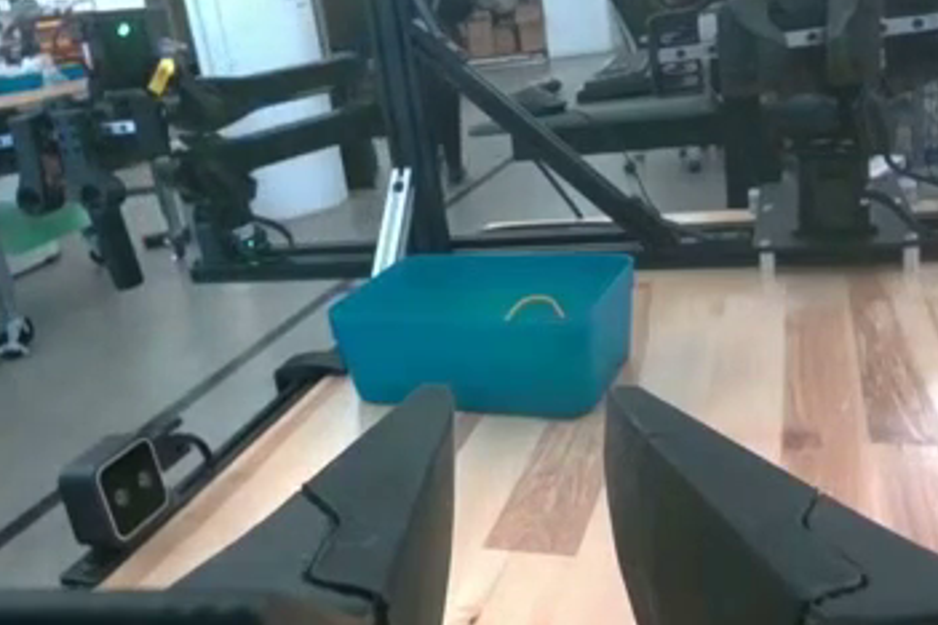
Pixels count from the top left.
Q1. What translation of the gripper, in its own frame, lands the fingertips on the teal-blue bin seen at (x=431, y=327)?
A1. 0.024m left, then 0.166m down, then 0.390m forward

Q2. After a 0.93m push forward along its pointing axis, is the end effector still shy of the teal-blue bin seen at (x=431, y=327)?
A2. no

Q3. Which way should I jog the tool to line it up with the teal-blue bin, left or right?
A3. left

